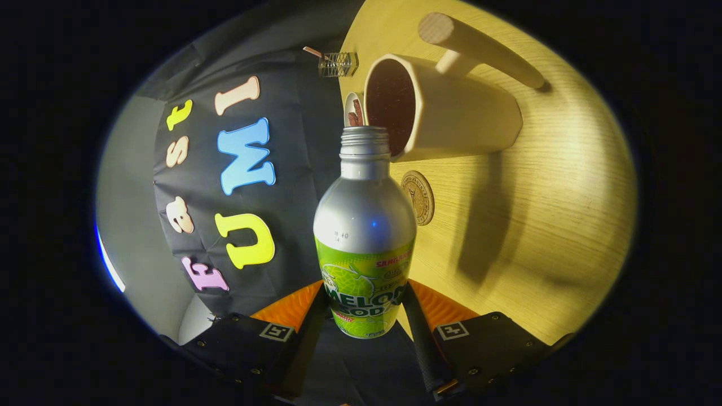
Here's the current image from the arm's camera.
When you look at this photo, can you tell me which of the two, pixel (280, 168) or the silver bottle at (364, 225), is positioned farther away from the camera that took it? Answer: pixel (280, 168)
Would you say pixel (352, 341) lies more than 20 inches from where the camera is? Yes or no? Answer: yes
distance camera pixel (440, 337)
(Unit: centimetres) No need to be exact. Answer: approx. 6 centimetres
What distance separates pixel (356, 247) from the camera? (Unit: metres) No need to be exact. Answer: approx. 0.09 metres
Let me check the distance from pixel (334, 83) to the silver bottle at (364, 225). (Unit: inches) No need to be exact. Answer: approx. 33 inches
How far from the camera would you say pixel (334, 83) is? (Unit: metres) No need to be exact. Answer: approx. 0.62 metres
